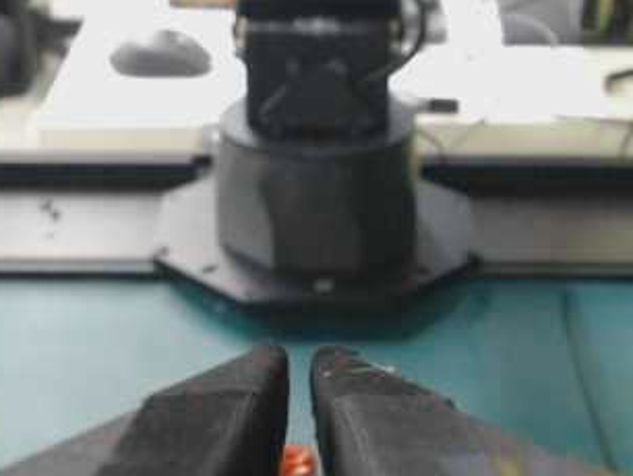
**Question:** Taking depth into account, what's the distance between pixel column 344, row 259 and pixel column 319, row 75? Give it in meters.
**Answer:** 0.115

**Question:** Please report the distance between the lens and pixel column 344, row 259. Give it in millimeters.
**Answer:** 729

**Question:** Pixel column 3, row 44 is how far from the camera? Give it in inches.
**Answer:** 83.2

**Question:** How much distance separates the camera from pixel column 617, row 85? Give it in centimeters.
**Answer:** 122.5

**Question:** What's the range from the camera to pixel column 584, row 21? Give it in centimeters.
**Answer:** 134.4

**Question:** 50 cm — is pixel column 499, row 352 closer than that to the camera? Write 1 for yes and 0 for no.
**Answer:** 0

